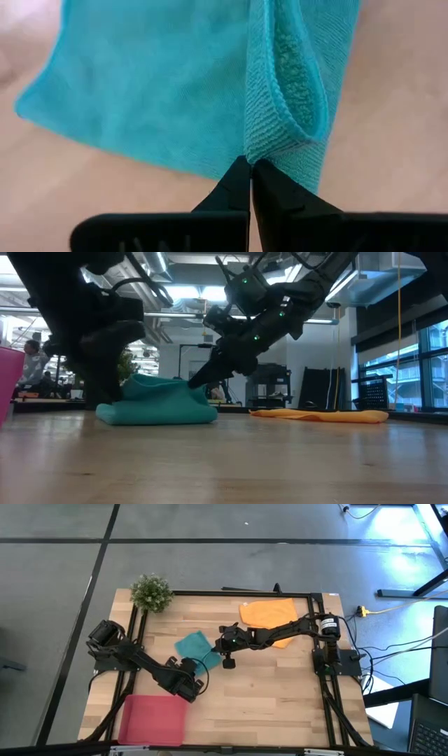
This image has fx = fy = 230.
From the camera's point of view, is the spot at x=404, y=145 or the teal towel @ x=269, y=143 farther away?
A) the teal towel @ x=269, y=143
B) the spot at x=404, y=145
B
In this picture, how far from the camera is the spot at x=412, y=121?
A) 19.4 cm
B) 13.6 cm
B
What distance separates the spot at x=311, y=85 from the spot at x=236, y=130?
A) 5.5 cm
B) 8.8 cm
A
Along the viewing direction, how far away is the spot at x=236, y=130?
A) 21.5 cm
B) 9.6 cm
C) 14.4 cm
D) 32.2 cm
C
